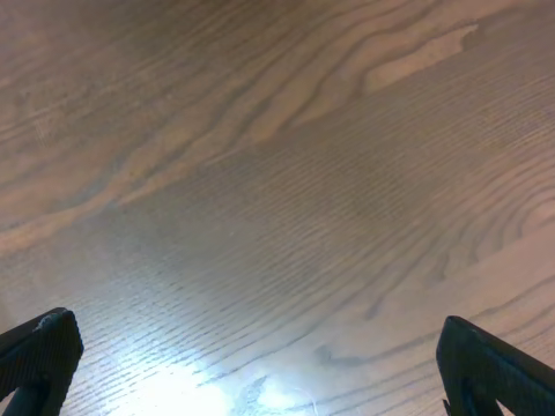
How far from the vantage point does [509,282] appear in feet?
1.157

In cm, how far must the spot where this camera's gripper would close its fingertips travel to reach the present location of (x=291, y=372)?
24.2

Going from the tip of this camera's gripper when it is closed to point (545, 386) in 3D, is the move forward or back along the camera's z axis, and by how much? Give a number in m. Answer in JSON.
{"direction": "back", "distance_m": 0.030}

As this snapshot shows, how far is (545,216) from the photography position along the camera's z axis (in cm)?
35.8

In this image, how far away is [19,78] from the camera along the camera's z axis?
0.860 feet

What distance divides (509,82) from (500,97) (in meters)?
0.016

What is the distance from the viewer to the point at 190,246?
292 millimetres

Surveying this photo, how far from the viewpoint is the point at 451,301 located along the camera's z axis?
34.1cm

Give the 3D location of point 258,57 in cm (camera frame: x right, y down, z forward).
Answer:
(-1.6, -12.1, 29.9)

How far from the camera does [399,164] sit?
327mm

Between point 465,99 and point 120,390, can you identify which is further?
point 465,99

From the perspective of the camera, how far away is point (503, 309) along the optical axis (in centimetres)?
35.2

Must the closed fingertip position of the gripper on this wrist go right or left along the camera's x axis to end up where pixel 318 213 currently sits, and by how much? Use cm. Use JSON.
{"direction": "right", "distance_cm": 4.0}

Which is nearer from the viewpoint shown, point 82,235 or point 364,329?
point 82,235

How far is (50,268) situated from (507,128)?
40.1 centimetres

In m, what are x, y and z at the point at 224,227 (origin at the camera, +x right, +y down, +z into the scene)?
(-0.042, 0.015, 0.297)

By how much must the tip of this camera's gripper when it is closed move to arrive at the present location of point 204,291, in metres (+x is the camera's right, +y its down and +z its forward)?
(-0.052, 0.032, 0.201)

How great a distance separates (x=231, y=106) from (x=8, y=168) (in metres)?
0.173

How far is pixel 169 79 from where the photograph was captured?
28.5 centimetres

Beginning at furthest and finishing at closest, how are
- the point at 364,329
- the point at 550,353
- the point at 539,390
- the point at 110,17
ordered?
the point at 550,353 → the point at 364,329 → the point at 110,17 → the point at 539,390

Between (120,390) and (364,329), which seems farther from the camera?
(364,329)

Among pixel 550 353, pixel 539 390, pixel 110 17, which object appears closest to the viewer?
pixel 539 390

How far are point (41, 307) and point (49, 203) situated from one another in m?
0.079

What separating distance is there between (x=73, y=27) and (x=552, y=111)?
41.5cm

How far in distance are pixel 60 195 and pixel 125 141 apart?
0.207 feet

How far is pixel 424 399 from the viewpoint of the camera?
0.339 m

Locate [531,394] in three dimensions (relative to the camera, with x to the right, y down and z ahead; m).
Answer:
(0.043, 0.032, 0.067)
